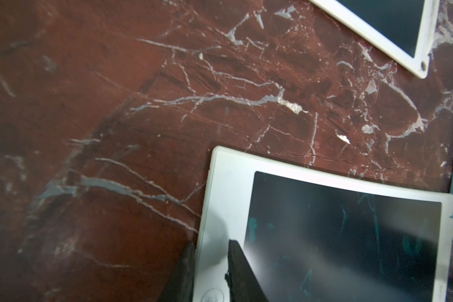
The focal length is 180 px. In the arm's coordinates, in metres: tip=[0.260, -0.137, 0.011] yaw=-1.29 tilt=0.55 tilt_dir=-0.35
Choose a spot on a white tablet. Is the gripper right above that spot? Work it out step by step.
White tablet: at (342, 241)
Spot straight below the gripper: (209, 245)
Gap right in the picture ≈ 0.101 m
Gap up in the picture ≈ -0.015 m (measured parallel to the ground, though from here the point appears above the landing spot)
Picture right, in the arm's axes = (cos(yaw), sin(yaw)) = (cos(-1.29), sin(-1.29)) = (0.277, -0.961)
Picture up, in the arm's axes = (-sin(yaw), cos(yaw)) = (0.961, 0.277)
Move = gap right * picture right + gap up * picture up = 0.101 * (0.277, -0.961) + (-0.015) * (0.961, 0.277) = (0.014, -0.101) m
Target = tip + move = (0.260, -0.137) + (0.014, -0.101) = (0.274, -0.238) m
Distance to move = sqrt(0.014^2 + (-0.101)^2) = 0.102 m
Lined up (within 0.02 m)? 0.102 >= 0.02, so no
